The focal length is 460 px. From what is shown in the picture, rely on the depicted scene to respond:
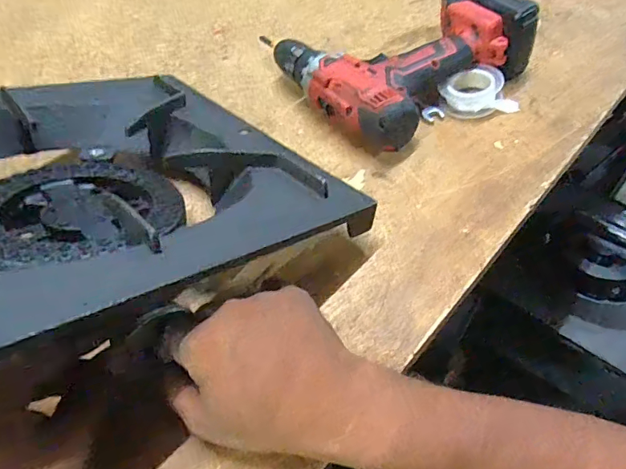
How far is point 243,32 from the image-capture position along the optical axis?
0.571 meters

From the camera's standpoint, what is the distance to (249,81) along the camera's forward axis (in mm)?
516

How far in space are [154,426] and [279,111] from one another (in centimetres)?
30.6

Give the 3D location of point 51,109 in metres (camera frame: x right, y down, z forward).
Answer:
(-0.208, -0.102, 0.412)

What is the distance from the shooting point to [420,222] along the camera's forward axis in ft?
1.182

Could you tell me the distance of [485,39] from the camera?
41.7cm

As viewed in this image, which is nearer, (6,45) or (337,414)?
(337,414)

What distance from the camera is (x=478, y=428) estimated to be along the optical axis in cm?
23.3

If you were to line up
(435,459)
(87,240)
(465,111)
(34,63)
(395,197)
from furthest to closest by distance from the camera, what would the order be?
(34,63), (465,111), (395,197), (87,240), (435,459)

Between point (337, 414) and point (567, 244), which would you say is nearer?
point (337, 414)

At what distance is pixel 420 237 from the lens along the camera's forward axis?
0.350 meters

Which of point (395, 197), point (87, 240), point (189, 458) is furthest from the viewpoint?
point (395, 197)

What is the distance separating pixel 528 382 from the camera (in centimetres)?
79.5

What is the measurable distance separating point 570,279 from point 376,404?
1.702 feet

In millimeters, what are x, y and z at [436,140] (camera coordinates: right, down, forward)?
(115, -86, 410)

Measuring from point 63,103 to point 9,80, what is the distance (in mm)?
207

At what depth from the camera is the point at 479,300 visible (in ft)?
2.759

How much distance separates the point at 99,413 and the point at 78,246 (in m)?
0.102

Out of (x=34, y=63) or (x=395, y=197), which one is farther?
(x=34, y=63)

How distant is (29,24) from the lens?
2.111 ft

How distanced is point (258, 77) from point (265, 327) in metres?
0.346

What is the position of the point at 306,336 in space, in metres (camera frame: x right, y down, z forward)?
(-0.002, 0.058, 0.260)

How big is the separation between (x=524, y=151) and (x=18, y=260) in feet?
1.244
